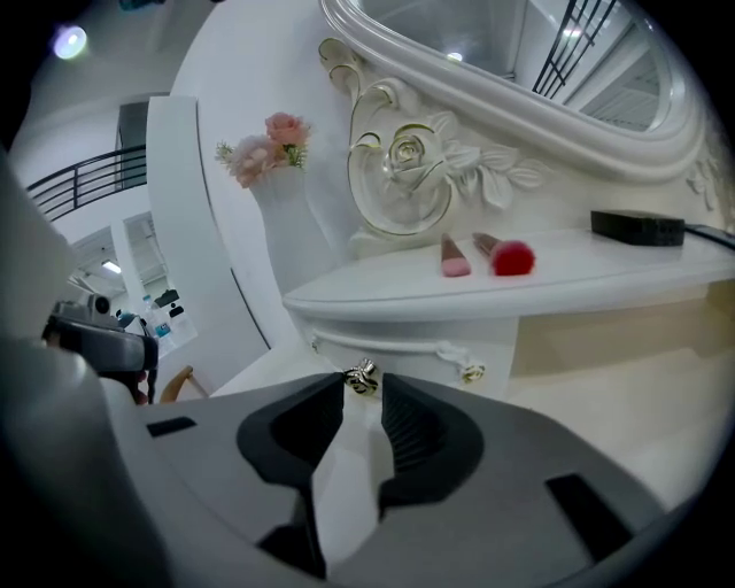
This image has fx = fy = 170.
Camera distance of the drawer at pixel [425, 355] in centimeters? Round it. 10
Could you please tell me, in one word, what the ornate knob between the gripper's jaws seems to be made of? Metal
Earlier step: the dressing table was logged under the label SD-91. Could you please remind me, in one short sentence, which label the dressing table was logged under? The dressing table was logged under the label SD-91.
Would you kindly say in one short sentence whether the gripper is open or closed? The gripper is open.
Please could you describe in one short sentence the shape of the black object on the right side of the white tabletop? It is a flat rectangular box shape.
